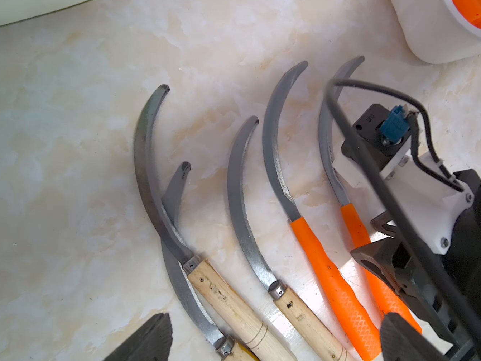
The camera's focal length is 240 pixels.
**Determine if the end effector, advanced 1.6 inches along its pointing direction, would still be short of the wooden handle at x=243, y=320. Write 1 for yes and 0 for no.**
1

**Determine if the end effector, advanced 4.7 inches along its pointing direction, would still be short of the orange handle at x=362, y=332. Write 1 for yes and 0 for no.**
0

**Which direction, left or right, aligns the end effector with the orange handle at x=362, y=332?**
right

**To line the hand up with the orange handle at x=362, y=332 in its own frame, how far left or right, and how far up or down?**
right by 3.4 inches, down by 5.1 inches

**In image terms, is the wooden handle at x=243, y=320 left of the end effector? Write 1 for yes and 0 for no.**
1

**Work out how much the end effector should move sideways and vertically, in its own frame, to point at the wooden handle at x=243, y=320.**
left by 1.0 inches, down by 3.9 inches

